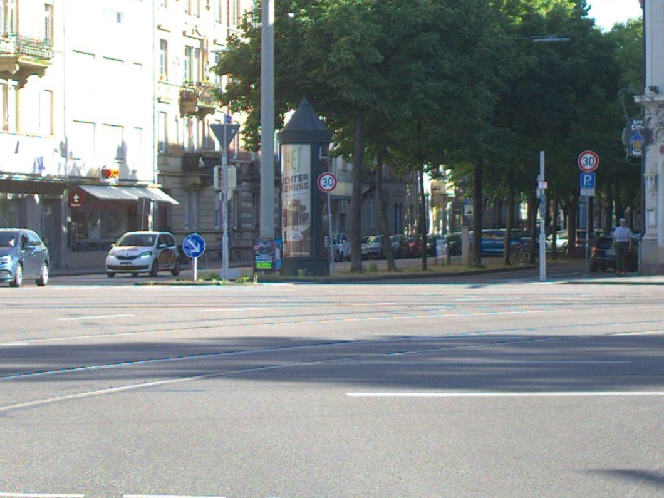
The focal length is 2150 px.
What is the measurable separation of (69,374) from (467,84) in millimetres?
50801

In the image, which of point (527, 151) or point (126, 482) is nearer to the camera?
point (126, 482)

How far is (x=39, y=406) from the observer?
15658mm

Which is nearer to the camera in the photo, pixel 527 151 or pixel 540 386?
pixel 540 386

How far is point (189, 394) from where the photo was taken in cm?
1674

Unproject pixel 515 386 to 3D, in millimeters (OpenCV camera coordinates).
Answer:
(1547, 1152, 18168)

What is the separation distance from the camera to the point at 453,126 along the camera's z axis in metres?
79.9

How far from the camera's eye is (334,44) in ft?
219

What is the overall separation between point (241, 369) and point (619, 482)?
7830 mm

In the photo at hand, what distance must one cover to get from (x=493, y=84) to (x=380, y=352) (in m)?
55.4

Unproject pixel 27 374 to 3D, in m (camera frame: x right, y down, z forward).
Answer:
(-2.67, 1.09, 18.76)

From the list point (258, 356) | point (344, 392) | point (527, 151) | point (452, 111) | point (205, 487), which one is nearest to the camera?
point (205, 487)

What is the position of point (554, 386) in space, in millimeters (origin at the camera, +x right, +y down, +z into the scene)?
(1859, 1141, 18021)

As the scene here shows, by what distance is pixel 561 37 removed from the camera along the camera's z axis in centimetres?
7941

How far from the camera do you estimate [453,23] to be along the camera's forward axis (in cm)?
6963

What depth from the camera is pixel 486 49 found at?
70953 millimetres

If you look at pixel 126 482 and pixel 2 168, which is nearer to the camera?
pixel 126 482

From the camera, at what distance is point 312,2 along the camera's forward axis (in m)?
68.8

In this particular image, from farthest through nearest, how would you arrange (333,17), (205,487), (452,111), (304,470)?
(452,111) > (333,17) > (304,470) > (205,487)

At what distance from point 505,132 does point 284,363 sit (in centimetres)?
6000

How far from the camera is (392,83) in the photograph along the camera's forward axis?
68600 millimetres

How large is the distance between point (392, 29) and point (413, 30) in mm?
2670

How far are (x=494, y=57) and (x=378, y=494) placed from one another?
193 ft
